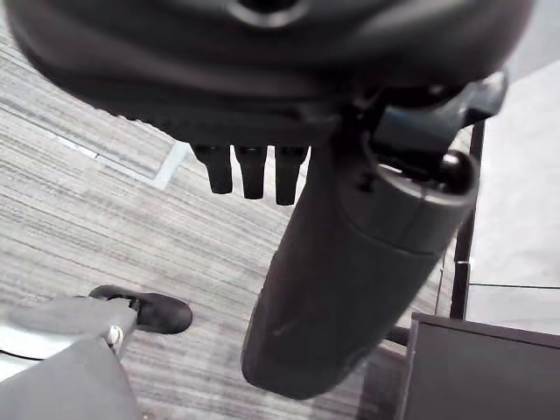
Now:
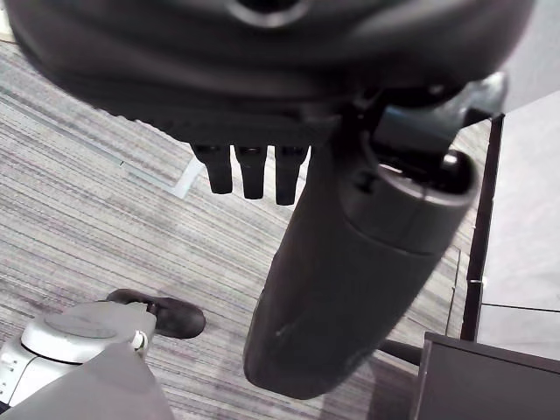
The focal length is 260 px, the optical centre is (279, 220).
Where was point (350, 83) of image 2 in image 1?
on the gripper
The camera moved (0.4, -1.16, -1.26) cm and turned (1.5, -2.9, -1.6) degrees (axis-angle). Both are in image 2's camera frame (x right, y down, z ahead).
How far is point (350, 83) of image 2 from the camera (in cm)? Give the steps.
Same point in image 1: it moves with the camera, so can't triangulate
Depth by eye ~ 5.1 cm
